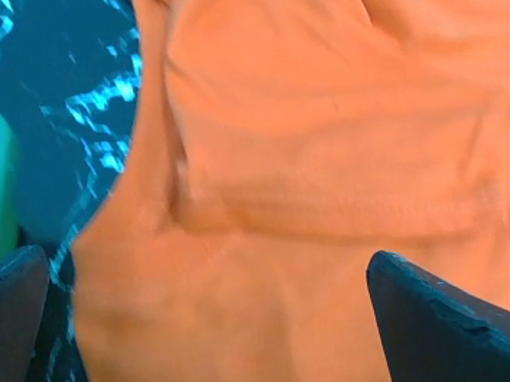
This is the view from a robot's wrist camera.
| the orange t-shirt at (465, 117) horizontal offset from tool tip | 0.12 m to the right |
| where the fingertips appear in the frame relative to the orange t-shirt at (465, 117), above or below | below |
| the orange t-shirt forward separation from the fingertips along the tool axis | 0.12 m |
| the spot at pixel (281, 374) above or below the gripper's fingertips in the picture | below |
